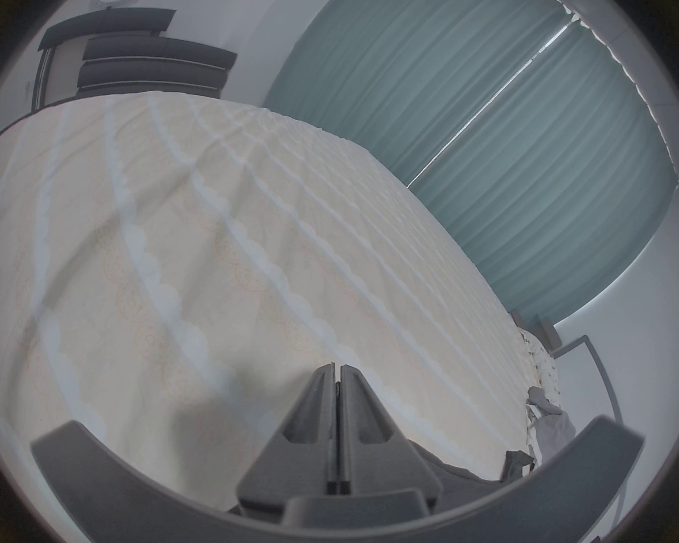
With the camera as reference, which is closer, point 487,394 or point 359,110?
point 487,394

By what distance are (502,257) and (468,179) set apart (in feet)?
2.012

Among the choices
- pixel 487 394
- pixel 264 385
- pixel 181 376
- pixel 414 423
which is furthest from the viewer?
pixel 487 394

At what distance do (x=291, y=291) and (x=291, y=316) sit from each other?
0.82 inches

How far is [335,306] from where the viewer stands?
0.170 metres

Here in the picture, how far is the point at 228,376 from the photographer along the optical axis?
90 millimetres

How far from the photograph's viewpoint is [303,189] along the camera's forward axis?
26.0 centimetres

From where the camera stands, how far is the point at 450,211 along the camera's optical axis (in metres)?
1.190

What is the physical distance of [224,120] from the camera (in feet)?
0.842

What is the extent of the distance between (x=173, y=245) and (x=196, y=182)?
85mm

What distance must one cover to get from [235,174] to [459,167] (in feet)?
4.457

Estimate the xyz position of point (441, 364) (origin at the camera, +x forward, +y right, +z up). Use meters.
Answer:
(0.217, 0.134, -0.122)

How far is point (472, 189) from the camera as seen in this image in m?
1.053

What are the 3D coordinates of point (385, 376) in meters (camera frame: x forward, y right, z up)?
(0.156, 0.042, -0.095)

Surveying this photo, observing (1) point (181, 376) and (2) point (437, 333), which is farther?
(2) point (437, 333)

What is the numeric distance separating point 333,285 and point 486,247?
146.6 centimetres

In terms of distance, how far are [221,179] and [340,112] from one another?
4.973 ft

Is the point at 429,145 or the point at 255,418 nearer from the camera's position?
the point at 255,418

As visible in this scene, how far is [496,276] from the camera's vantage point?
47.83 inches

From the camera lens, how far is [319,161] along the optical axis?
0.381 meters

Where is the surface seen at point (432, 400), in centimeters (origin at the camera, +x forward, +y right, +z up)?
(17.0, 10.1, -13.9)

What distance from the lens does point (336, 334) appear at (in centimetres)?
15.2

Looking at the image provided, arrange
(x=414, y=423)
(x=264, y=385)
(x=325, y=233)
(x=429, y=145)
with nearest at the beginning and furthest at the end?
(x=264, y=385)
(x=414, y=423)
(x=325, y=233)
(x=429, y=145)
